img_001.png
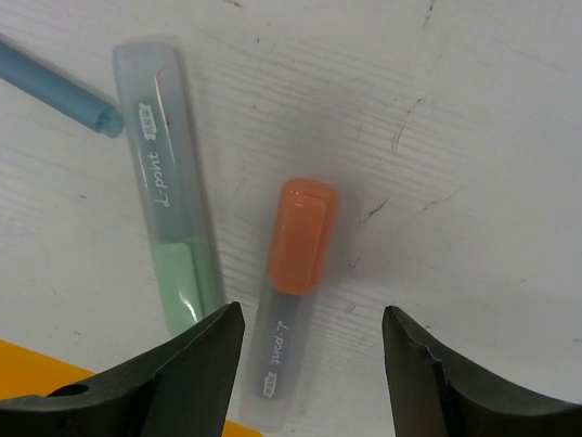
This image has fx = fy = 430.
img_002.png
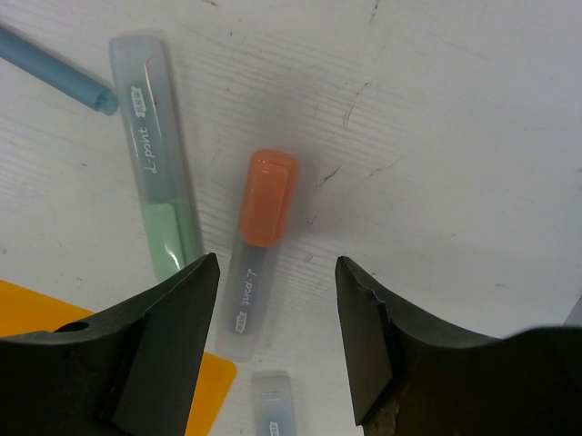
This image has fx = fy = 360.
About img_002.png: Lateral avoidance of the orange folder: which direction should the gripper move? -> Right.
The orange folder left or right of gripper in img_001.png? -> Left.
